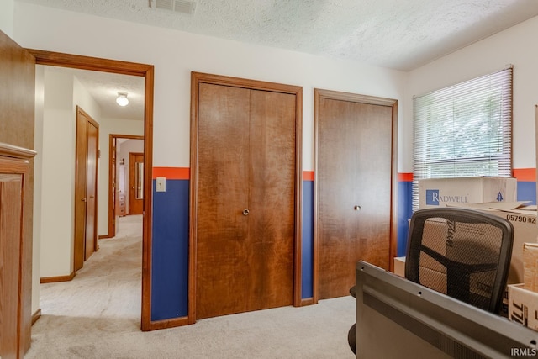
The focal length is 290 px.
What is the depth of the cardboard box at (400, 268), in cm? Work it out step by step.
Endpoints: (403, 256), (402, 277)
Real span ≈ 15.0 cm
Span in the image = √((403 - 402)² + (277 - 256)²) = 21 px
Distance from the camera = focal length · real span / span in the image = 290 · 15.0 / 21 = 207.1 cm
